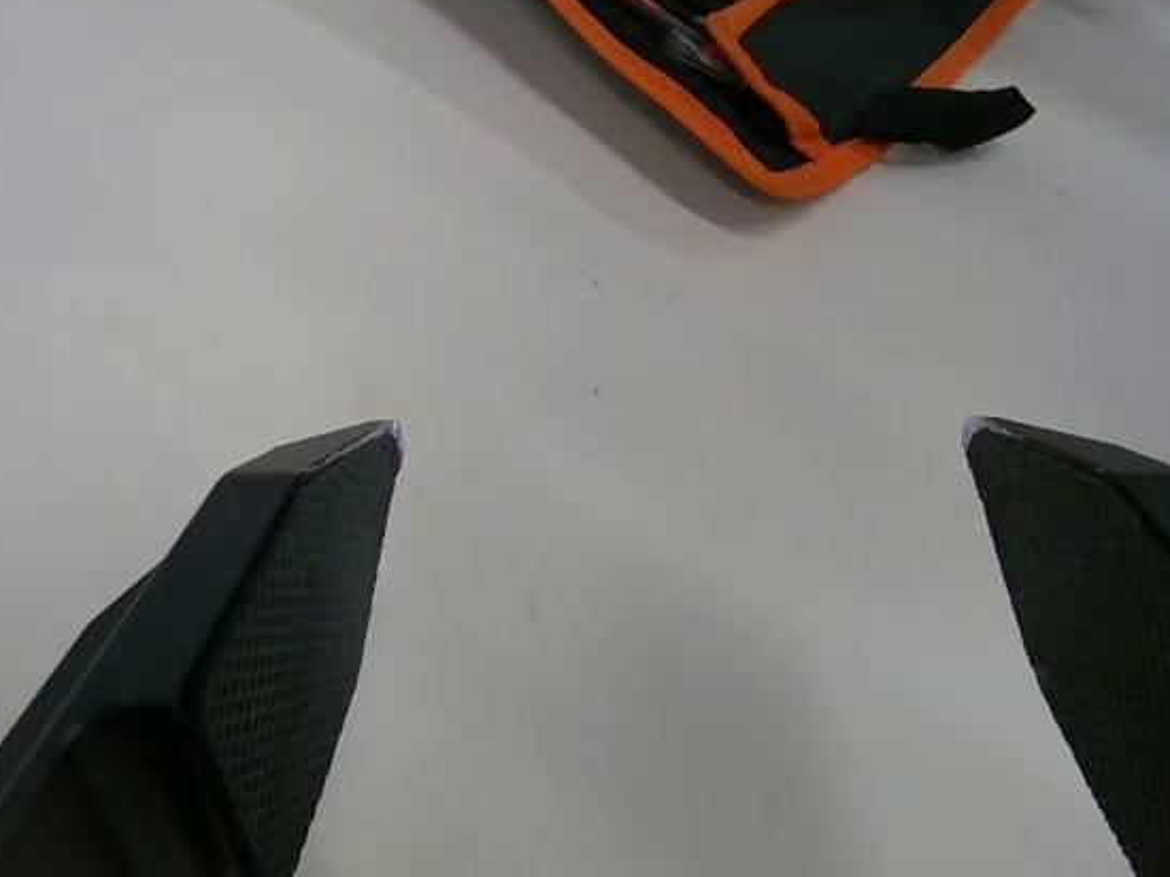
Query: How wide is the black strap located at (951, 113), for grasping purposes? A rough figure will do. Reply in plain English.
Result: The true width of the black strap located at (951, 113) is 16mm.
Query: Find the distance between the black strap located at (951, 113) and the camera. A rough figure will do. Reply in plain English.
Result: The black strap located at (951, 113) appears at a camera distance of 223mm.
